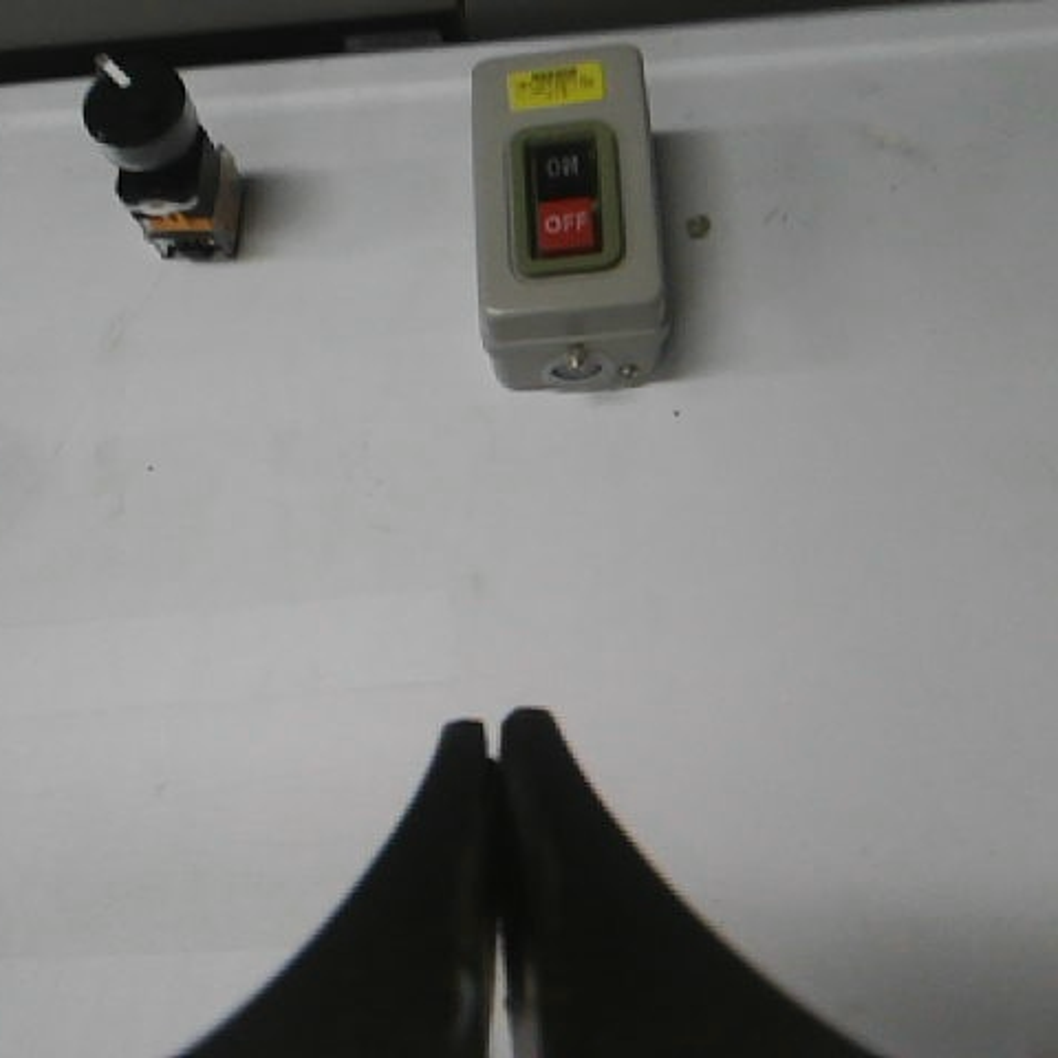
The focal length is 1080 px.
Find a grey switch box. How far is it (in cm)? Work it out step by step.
Location: (571, 292)
Edge pixels: (551, 52), (579, 388)
Apparent size = sqrt((579 - 551)^2 + (388 - 52)^2) = 337 px
True size ≈ 11.2 cm
Distance = focal length * true size / apparent size = 1080 * 11.2 / 337 = 35.9 cm
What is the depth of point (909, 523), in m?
0.34
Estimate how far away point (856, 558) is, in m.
0.34
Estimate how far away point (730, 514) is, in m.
0.35
